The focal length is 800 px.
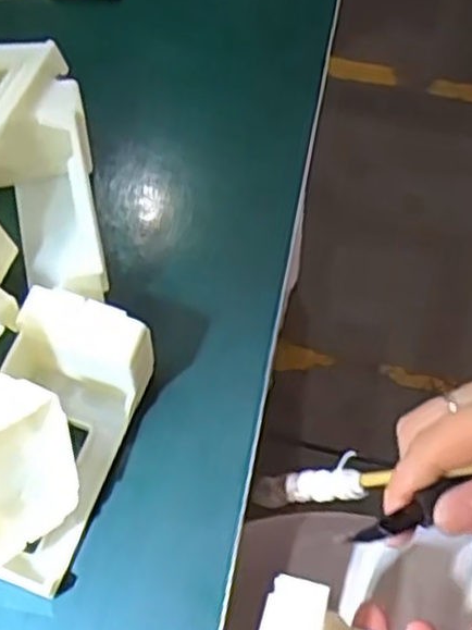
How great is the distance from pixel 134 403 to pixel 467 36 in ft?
5.628

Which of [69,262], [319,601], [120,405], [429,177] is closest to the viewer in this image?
[319,601]

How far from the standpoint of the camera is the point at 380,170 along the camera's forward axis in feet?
4.652

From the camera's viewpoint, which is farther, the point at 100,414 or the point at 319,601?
the point at 100,414

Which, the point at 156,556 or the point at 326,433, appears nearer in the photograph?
the point at 156,556

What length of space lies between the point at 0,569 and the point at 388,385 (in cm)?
98.1

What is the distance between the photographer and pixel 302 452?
3.815ft

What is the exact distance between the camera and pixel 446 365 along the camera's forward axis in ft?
4.243

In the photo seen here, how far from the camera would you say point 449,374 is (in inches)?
49.90

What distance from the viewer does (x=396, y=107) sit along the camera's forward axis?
4.732ft

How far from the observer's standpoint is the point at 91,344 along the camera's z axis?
314 mm

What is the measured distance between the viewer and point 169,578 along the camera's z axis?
319 millimetres

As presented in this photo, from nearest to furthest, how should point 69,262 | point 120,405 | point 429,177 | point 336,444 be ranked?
point 120,405, point 69,262, point 336,444, point 429,177

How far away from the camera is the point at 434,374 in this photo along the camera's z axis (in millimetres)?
1247

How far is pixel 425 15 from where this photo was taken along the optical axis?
5.837ft

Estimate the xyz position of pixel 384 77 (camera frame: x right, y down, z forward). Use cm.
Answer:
(26.6, -42.6, 147.4)

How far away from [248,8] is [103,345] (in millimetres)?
239

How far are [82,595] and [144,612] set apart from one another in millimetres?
26

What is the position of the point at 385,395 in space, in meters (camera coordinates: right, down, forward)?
(0.224, 0.121, 1.218)

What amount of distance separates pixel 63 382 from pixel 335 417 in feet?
2.898

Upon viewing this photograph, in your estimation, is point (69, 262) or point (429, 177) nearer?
point (69, 262)

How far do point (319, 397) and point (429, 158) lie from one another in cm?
50.1

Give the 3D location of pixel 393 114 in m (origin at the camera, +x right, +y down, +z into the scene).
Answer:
(0.273, -0.348, 1.428)
